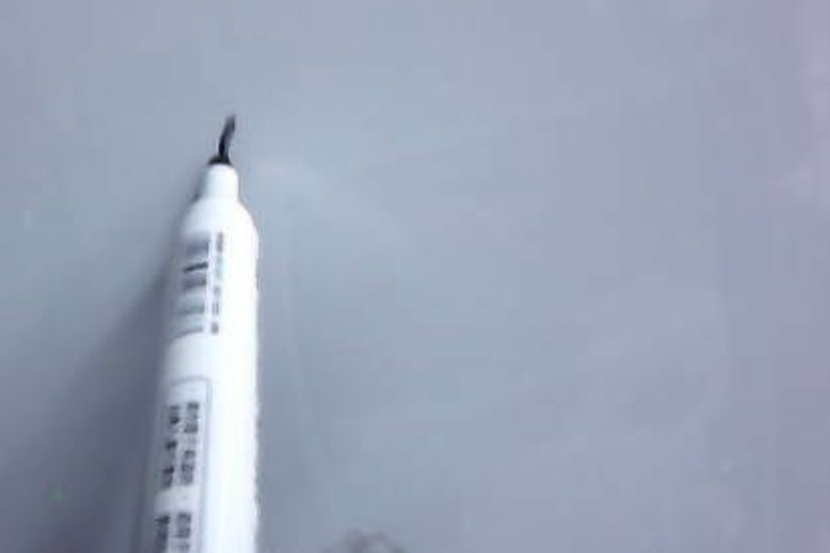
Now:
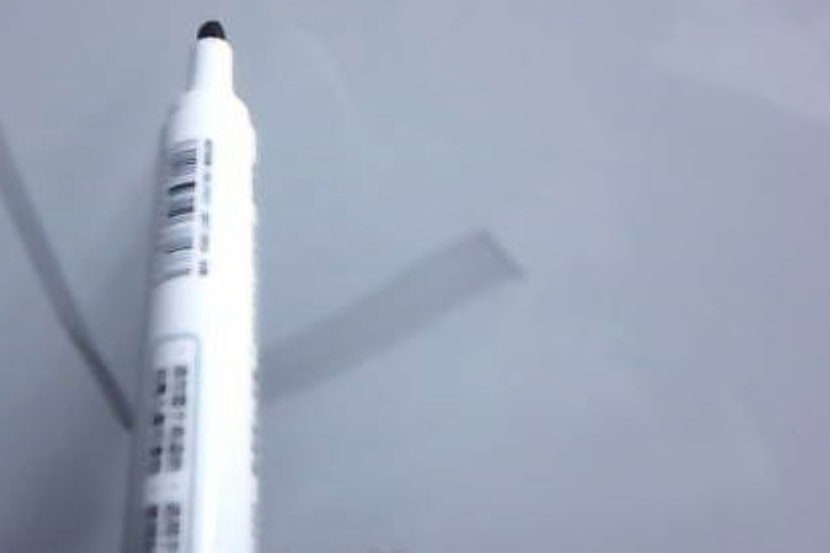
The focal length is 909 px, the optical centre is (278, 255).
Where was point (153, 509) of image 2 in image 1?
moved
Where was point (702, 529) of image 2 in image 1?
out of view
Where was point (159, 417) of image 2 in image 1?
moved
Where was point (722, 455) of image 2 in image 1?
out of view
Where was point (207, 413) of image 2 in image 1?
moved
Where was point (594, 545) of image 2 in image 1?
out of view
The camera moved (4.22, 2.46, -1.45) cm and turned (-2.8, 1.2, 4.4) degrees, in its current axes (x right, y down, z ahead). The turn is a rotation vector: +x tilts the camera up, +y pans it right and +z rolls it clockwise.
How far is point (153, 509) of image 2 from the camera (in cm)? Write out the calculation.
In image 1: it moved, so can't triangulate
Estimated depth ≈ 9.8 cm
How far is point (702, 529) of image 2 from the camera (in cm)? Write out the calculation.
In image 1: out of view, so can't triangulate
Estimated depth ≈ 19.5 cm
